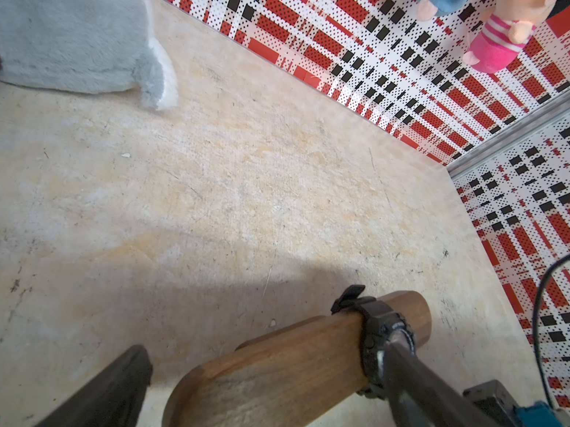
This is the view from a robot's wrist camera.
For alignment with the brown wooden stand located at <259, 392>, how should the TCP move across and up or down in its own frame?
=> 0.3 centimeters left; 5.6 centimeters down
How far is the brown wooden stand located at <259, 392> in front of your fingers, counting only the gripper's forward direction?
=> 1.9 centimeters
